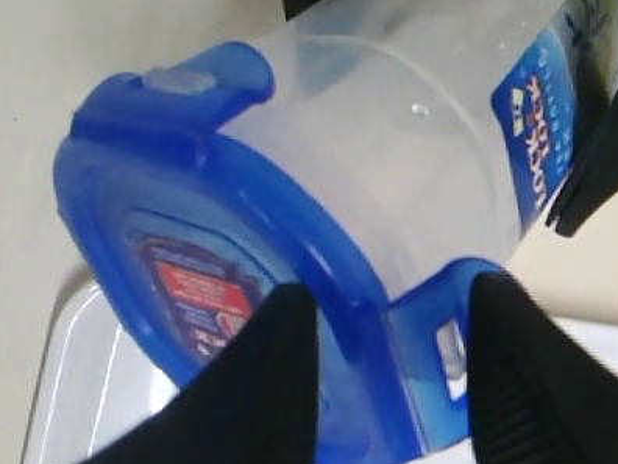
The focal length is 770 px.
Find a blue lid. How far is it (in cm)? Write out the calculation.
Pixel: (186, 224)
Opposite edges: (87, 100), (461, 438)
Apparent size = sqrt((461 - 87)^2 + (438 - 100)^2) = 504 px
Physical size ≈ 7.8 cm
Depth = focal length * physical size / apparent size = 770 * 7.8 / 504 = 11.9 cm
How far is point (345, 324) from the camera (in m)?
0.106
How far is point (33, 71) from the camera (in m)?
0.235
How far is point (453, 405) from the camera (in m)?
0.118
